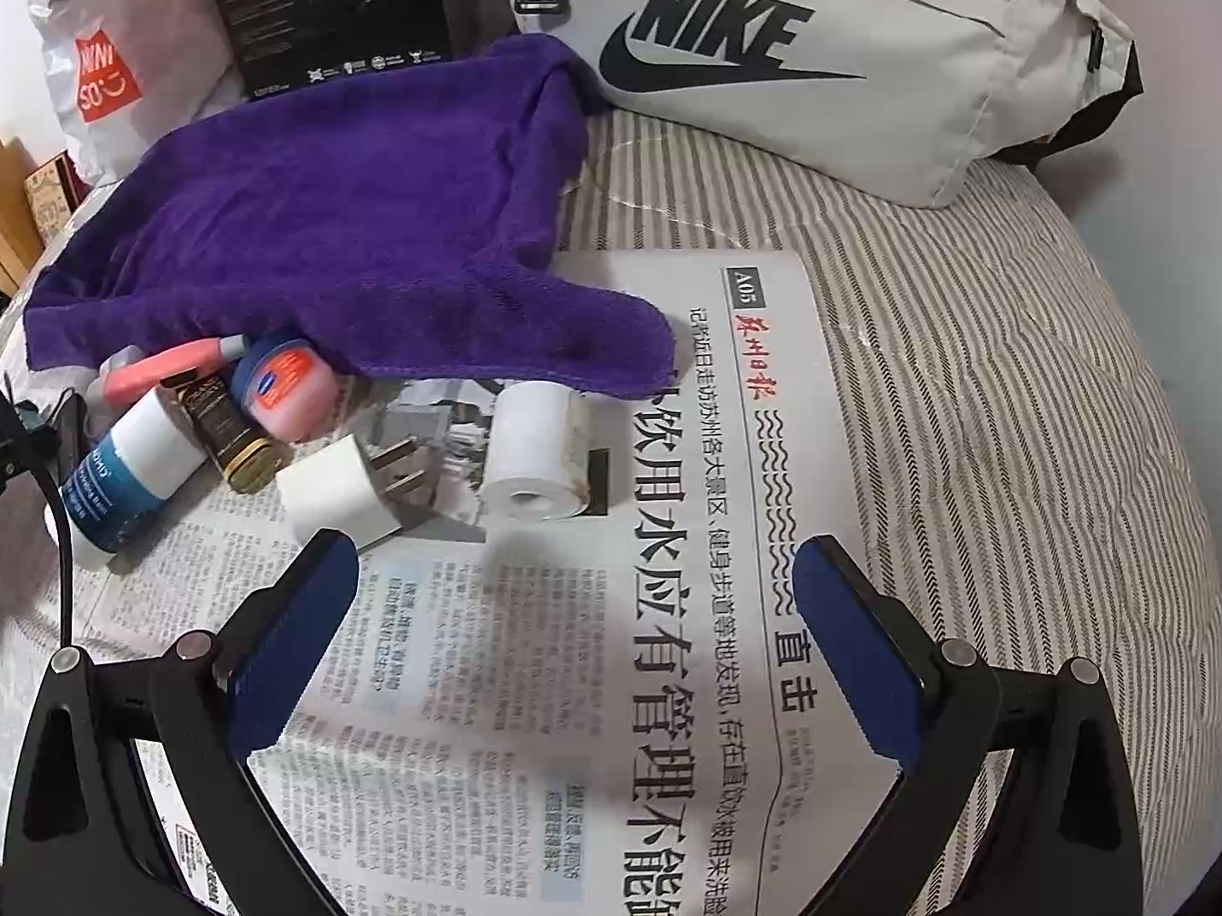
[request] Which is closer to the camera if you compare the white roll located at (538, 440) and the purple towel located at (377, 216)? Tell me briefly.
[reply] The white roll, I think.
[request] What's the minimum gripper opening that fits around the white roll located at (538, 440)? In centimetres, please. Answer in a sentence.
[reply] I'd put it at 2.7 cm.
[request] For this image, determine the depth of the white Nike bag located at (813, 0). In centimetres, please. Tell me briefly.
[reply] Depth: 18.2 cm.
